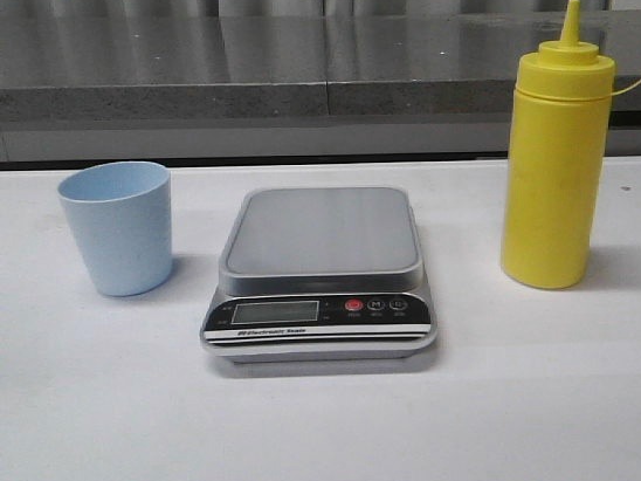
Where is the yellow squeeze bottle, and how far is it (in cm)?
(564, 91), 36.9 cm
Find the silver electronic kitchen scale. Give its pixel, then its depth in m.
(284, 295), 0.385 m
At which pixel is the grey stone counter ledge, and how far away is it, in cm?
(245, 64), 124.3 cm
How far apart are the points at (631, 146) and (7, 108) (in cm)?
70.7
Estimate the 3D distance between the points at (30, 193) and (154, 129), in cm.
14.4
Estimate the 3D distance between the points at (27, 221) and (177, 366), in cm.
29.1
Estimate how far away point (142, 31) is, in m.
1.22
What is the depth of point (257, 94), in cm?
62.8
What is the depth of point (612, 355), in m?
0.36
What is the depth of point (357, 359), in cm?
35.6
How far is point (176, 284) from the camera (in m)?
0.44
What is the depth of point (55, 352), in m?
0.37
